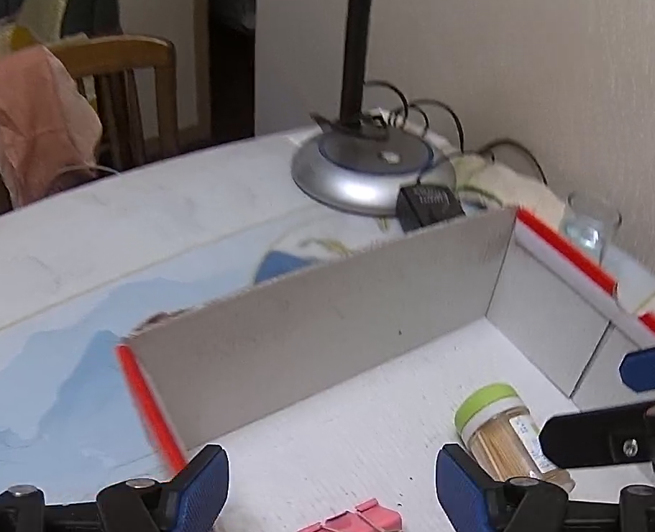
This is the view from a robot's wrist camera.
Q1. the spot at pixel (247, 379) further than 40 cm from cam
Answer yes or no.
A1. No.

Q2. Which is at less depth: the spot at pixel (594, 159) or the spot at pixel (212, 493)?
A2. The spot at pixel (212, 493) is nearer the lens.

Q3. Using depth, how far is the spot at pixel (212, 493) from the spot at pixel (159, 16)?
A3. approx 207.9 cm

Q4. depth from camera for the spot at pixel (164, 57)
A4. It's about 99.9 cm away.

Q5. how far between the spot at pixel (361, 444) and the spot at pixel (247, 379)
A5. Around 8.4 cm, point to point.

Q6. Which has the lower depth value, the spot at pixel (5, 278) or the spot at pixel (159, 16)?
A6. It's the spot at pixel (5, 278).

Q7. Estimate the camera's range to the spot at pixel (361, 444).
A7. Roughly 32.6 cm.

